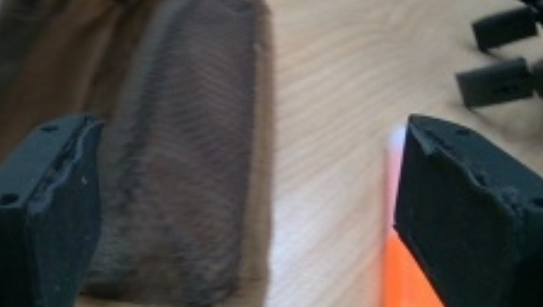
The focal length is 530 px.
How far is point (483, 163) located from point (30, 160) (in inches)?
2.96

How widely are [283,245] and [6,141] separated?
123 mm

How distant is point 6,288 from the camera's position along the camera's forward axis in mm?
73

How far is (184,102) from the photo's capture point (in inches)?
7.65

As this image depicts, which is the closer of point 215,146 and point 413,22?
point 215,146

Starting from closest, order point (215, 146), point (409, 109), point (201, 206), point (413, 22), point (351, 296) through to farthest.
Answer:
point (201, 206)
point (215, 146)
point (351, 296)
point (409, 109)
point (413, 22)

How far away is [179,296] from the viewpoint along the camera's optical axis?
0.144 meters

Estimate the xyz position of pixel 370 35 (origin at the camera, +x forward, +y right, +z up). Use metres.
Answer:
(0.387, 0.070, 0.085)

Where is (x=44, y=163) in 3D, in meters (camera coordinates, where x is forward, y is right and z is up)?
(0.083, -0.038, -0.002)

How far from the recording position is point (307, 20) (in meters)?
0.375

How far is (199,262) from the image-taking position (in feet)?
0.498

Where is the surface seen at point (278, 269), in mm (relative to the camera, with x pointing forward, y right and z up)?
(214, 2, -47)

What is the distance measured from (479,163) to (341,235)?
0.151m

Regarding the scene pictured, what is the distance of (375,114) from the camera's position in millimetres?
314

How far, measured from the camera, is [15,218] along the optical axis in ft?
0.230

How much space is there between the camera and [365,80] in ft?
1.114

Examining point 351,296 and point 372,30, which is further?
point 372,30

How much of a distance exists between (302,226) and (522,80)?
6.78 inches

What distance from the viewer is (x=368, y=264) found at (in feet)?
0.756

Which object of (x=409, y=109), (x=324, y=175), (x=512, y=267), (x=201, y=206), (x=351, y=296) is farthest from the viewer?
(x=409, y=109)

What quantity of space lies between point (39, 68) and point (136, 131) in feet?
0.332

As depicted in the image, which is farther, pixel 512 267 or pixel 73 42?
pixel 73 42
